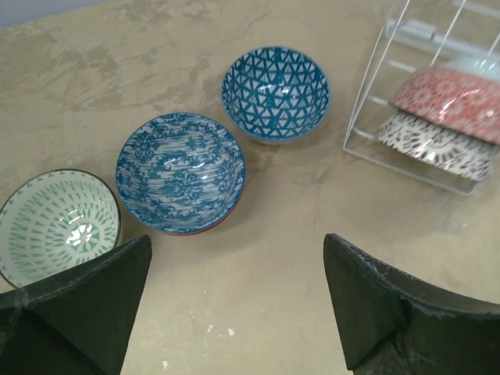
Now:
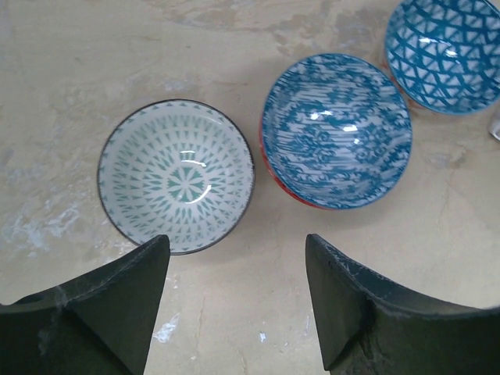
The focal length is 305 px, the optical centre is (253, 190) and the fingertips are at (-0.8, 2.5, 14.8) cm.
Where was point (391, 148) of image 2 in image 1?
[235, 176]
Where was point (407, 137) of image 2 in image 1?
[241, 165]
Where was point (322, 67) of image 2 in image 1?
[167, 125]
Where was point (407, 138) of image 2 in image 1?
[241, 166]
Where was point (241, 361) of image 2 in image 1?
out of view
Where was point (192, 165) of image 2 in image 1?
[89, 220]
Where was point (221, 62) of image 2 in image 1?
[111, 134]
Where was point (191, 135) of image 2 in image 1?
[82, 196]
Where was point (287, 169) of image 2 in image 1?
[158, 209]
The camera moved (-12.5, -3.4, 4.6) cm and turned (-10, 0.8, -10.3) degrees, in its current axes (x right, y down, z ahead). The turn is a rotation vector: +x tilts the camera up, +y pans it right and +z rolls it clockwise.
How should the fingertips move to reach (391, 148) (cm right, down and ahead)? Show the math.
Match in image 1: (235, 176)
Lens distortion: small
With the camera's turn undone = (235, 176) rotated by (10, -0.8, 10.3) degrees = (238, 118)
Shift in x = 238 - 391 = -153 px
Pixels from centre = 238 - 253 = -15 px
Depth = (focal length * move right - pixels from centre * move ahead) / shift = (305 * (-12.5) - (-15) * 4.6) / (-153) = (-3812.5 - (-69)) / (-153) = -3743.5 / (-153) = 24.5 cm
Right of the camera = (x - centre x) * depth / focal length = (391 - 253) * 24.5 / 305 = 11.1 cm
Down from the camera = (y - centre y) * depth / focal length = (148 - 190) * 24.5 / 305 = -3.4 cm
Offset = (right, down, depth) - fingertips = (11.1, -3.4, 24.5) - (-0.8, 2.5, 14.8) = (11.9, -5.9, 9.7) cm
Would the fingertips close on that exact spot? no
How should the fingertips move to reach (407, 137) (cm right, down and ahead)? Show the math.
Match in image 1: (241, 165)
Lens distortion: small
With the camera's turn undone = (241, 165) rotated by (10, -0.8, 10.3) degrees = (246, 108)
Shift in x = 246 - 407 = -161 px
Pixels from centre = 246 - 253 = -7 px
Depth = (focal length * move right - pixels from centre * move ahead) / shift = (305 * (-12.5) - (-7) * 4.6) / (-161) = (-3812.5 - (-32.2)) / (-161) = -3780.3 / (-161) = 23.5 cm
Right of the camera = (x - centre x) * depth / focal length = (407 - 253) * 23.5 / 305 = 11.9 cm
Down from the camera = (y - centre y) * depth / focal length = (137 - 190) * 23.5 / 305 = -4.1 cm
Offset = (right, down, depth) - fingertips = (11.9, -4.1, 23.5) - (-0.8, 2.5, 14.8) = (12.7, -6.6, 8.7) cm
Would the fingertips close on that exact spot? no
